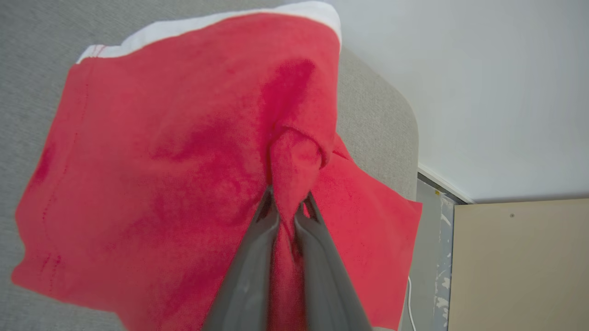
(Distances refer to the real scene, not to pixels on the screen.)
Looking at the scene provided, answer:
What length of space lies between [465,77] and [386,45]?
17.6 cm

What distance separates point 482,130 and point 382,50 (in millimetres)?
349

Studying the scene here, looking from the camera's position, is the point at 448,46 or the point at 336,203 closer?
the point at 336,203

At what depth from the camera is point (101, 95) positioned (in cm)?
14.2

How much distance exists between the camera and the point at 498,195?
83.8cm

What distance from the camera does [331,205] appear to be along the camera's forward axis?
22.4 centimetres

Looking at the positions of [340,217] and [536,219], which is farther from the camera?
[536,219]

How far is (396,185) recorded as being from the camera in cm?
32.3

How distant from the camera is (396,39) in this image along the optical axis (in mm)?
412

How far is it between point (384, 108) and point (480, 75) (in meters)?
0.27

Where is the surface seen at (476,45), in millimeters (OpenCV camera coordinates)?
(321, -243, 380)

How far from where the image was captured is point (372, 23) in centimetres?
39.7

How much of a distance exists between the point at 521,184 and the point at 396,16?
740 mm

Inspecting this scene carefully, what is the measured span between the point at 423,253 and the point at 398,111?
758 mm

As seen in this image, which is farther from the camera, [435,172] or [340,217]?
[435,172]

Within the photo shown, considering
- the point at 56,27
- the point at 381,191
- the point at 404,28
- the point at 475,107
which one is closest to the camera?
the point at 56,27

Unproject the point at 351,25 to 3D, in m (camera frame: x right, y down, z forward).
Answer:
(0.106, -0.290, 0.409)

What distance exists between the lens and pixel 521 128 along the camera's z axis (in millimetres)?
512

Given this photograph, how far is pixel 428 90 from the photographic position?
493mm

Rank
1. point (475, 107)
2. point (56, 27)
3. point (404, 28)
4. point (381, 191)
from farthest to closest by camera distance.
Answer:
point (475, 107) > point (404, 28) > point (381, 191) > point (56, 27)

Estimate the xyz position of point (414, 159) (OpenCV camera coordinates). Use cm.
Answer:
(19.6, -3.8, 36.6)

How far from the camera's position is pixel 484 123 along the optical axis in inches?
21.08

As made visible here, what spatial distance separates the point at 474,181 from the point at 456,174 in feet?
0.28
